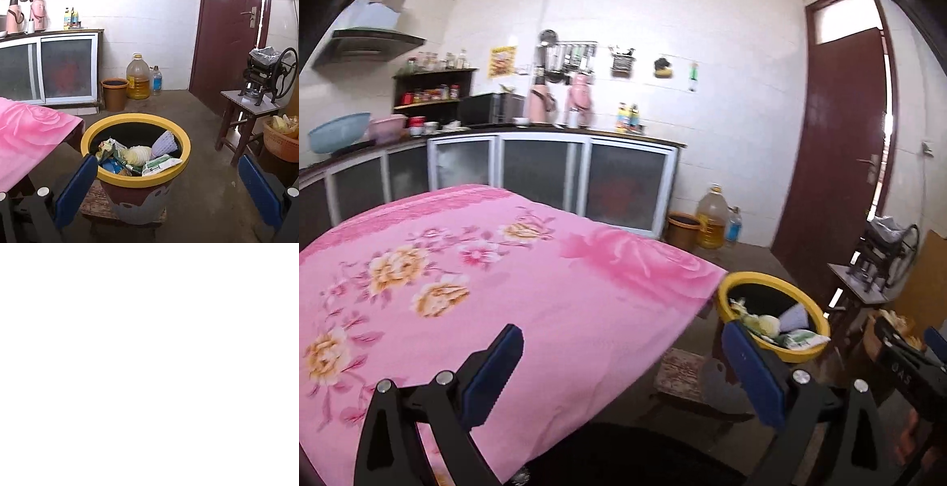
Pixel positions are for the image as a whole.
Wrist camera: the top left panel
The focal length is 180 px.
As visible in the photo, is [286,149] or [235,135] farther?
[235,135]

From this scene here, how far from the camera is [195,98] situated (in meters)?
2.10

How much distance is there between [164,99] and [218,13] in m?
1.14

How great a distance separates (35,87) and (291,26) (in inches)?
80.46

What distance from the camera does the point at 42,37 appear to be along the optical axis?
1078 mm

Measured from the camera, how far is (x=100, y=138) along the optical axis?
18.85 inches

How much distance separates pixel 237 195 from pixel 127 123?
75.5 cm

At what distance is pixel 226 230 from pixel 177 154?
1.845 feet

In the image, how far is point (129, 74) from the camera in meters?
1.87

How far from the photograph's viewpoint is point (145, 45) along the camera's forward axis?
6.233ft

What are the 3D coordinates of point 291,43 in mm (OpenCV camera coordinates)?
(946, -509, 792)

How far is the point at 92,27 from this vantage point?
1.63 metres

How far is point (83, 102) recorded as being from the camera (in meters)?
1.45

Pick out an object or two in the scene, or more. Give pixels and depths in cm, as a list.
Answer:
- yellow-rimmed bin (183, 147): 41.8 cm

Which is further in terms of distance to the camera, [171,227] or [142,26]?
[142,26]

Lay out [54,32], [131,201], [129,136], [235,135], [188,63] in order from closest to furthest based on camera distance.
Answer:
[131,201] → [129,136] → [54,32] → [235,135] → [188,63]

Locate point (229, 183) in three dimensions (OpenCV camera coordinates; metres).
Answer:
(0.461, 0.384, 0.911)

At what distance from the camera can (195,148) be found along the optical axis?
1221 mm
